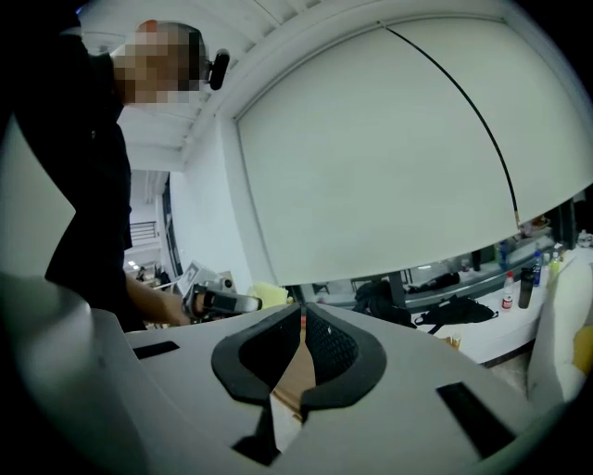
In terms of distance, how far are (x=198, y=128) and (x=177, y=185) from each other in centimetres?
131.8

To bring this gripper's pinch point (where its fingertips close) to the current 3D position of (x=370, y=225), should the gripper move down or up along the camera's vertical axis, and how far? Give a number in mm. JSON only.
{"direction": "up", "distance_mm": 113}

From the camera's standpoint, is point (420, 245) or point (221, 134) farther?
point (221, 134)

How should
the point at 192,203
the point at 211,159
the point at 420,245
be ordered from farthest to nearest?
1. the point at 192,203
2. the point at 211,159
3. the point at 420,245

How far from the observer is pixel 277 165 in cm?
99.8

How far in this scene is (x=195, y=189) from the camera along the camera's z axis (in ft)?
4.87

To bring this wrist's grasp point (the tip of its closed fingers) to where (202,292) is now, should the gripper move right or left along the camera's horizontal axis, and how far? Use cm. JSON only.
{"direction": "left", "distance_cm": 16.4}

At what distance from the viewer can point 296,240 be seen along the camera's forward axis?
991 millimetres

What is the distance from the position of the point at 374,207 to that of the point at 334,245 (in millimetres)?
323

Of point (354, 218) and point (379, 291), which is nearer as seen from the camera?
point (354, 218)

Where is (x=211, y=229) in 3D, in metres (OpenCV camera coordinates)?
(-0.926, -0.074, 1.292)

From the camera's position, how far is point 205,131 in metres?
1.28

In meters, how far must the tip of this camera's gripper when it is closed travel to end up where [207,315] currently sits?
0.20

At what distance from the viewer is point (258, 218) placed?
1.16 metres

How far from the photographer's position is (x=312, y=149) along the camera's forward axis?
83.8 cm

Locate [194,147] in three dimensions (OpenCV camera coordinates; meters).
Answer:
(-1.468, -1.220, 1.437)

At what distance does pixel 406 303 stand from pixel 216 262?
67.04 inches

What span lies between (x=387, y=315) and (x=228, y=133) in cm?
199.6

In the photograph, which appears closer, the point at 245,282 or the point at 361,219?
the point at 361,219

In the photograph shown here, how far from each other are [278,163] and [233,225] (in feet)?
1.97

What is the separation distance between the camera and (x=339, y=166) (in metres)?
0.77

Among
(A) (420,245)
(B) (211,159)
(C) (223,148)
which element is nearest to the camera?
(A) (420,245)

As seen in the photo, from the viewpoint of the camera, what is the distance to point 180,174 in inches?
73.37

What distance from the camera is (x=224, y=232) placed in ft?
3.75

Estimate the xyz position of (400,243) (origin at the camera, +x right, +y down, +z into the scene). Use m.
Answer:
(0.514, 0.035, 0.648)

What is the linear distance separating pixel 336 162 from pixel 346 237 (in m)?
0.45

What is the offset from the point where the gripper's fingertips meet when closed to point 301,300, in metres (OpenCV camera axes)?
(0.000, 0.591, 1.253)
